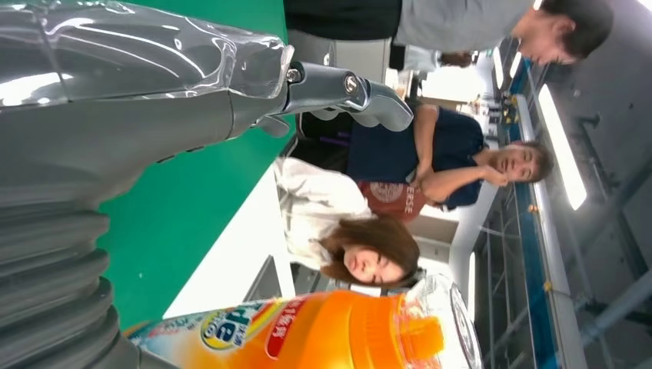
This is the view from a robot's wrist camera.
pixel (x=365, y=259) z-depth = 95.6 cm
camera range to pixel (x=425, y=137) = 134.4 cm
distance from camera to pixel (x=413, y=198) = 201.4 cm
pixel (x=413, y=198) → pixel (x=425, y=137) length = 73.6 cm
